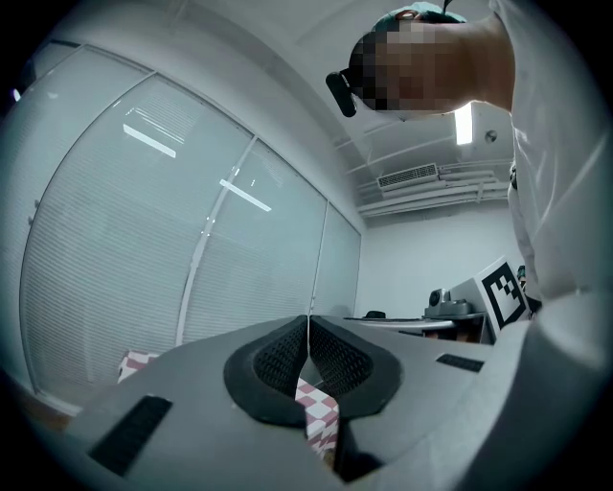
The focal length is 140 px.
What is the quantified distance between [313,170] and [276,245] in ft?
3.377

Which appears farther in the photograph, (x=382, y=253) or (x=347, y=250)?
(x=382, y=253)

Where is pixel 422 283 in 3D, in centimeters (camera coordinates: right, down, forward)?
(166.5, 55.6, 170.9)

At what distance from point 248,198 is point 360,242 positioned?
193.3cm

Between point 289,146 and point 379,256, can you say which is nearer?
point 289,146

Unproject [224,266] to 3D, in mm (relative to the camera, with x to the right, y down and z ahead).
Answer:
(-518, 135, 834)

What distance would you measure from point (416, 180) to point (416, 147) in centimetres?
45.7

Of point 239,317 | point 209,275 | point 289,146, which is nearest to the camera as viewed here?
point 209,275

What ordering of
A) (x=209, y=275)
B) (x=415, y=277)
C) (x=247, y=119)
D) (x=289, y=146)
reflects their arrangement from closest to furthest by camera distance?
1. (x=209, y=275)
2. (x=247, y=119)
3. (x=289, y=146)
4. (x=415, y=277)

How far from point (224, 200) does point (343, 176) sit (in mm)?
1854

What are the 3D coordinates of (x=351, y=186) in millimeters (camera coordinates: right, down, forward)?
(749, -988, 2290)

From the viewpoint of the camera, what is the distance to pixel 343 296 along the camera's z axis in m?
1.805

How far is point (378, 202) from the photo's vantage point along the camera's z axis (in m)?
2.213

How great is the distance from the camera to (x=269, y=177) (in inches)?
44.89

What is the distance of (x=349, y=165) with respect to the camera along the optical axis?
2.318 meters

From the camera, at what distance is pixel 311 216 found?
149.0 cm

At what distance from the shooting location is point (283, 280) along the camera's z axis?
3.784 feet

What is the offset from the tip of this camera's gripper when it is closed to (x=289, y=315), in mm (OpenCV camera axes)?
(-155, 551, 1053)

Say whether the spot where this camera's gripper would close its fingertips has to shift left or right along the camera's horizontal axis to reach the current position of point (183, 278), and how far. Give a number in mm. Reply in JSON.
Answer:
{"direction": "left", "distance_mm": 689}

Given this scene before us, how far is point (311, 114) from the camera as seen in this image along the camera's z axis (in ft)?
5.439

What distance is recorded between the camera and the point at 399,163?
6.480ft

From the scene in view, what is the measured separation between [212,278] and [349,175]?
8.047 ft

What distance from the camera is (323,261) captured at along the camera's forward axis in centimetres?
155.9

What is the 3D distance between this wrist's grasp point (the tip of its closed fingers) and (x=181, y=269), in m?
0.880

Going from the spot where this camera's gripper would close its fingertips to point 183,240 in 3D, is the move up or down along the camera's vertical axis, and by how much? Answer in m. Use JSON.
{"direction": "up", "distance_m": 0.079}

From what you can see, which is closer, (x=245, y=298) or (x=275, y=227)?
(x=245, y=298)

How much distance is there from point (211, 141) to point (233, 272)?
0.928 m
